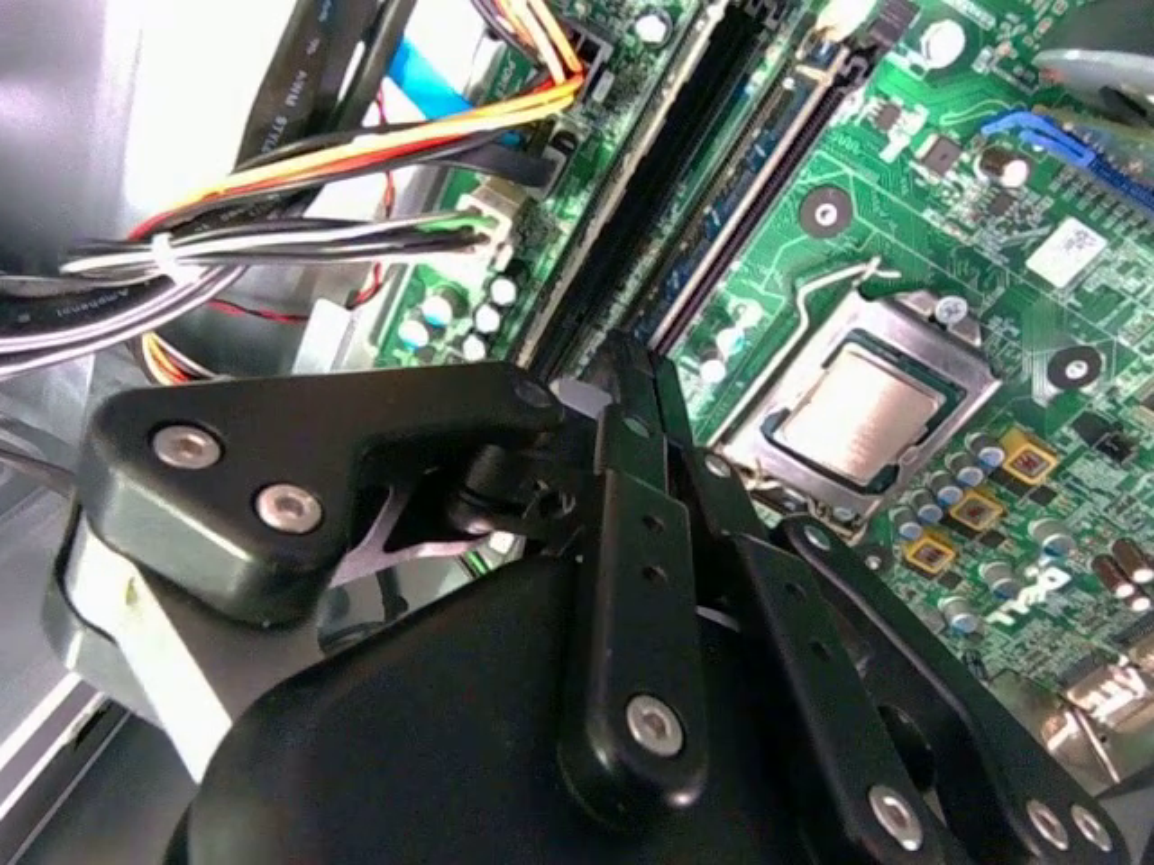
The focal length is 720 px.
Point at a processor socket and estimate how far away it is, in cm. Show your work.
Pixel: (884, 386)
Edges: (787, 484), (938, 329)
Span in pixels = sqrt((938 - 787)^2 + (484 - 329)^2) = 216 px
True span ≈ 5.5 cm
Depth = focal length * true span / span in pixels = 720 * 5.5 / 216 = 18.3 cm
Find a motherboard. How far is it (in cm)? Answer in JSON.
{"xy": [888, 265], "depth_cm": 16.7}
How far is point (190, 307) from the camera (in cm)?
14.5
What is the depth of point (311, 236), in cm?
13.1
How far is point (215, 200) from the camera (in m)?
0.126
